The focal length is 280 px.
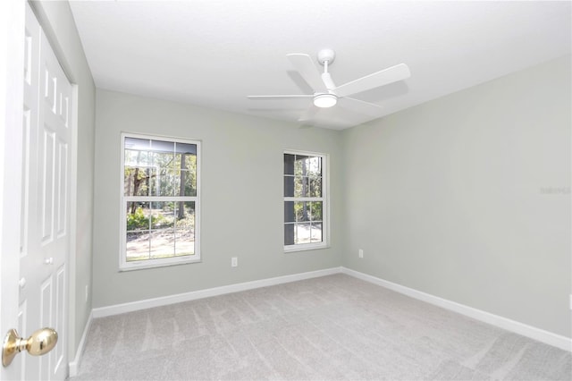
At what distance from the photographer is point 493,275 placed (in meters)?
2.86

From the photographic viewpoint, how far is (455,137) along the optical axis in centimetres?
321

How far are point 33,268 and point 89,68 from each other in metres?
2.12

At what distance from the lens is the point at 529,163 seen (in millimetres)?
2607

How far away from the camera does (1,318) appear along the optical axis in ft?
1.80

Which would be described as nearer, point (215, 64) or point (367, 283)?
point (215, 64)

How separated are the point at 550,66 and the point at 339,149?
9.20ft

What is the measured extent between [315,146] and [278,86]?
1738 mm

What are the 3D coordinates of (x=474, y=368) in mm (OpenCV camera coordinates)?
(1393, 1320, 2094)

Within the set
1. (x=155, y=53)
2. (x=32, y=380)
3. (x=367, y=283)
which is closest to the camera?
(x=32, y=380)

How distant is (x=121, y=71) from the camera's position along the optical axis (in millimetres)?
2699

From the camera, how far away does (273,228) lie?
419cm

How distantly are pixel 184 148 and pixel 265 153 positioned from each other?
1.13 m

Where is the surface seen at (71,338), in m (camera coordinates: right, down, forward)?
(-1.52, 1.05, 2.00)

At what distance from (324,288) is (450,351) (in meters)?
1.82

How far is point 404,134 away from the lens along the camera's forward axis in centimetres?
379

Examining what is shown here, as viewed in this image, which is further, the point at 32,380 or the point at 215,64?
the point at 215,64

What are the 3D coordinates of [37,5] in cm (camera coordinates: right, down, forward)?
(-111, -82, 126)

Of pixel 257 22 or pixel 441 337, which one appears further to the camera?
pixel 441 337

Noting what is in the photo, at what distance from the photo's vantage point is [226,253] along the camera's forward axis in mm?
3793

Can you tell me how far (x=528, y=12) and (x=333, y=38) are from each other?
1.27m

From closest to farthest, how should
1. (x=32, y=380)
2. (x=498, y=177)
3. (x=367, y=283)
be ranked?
(x=32, y=380)
(x=498, y=177)
(x=367, y=283)

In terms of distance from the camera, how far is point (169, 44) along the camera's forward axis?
225cm
